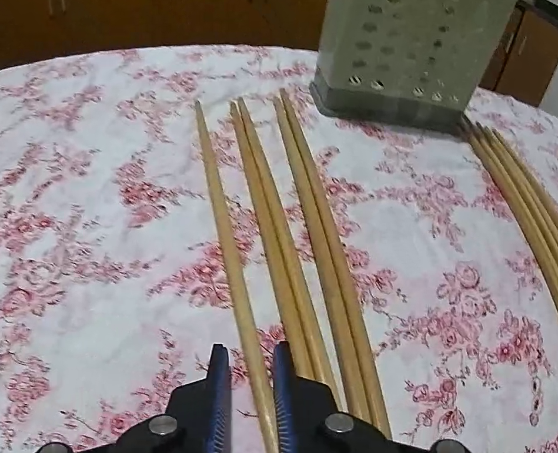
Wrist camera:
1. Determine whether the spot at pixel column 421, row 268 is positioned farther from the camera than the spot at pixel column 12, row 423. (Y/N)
Y
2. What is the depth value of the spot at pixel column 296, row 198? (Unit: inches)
7.7
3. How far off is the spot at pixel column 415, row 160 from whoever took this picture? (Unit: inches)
9.6
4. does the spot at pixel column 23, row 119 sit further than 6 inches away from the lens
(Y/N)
Y
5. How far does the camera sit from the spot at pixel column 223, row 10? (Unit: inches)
46.2
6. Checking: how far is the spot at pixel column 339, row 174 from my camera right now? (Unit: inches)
8.5
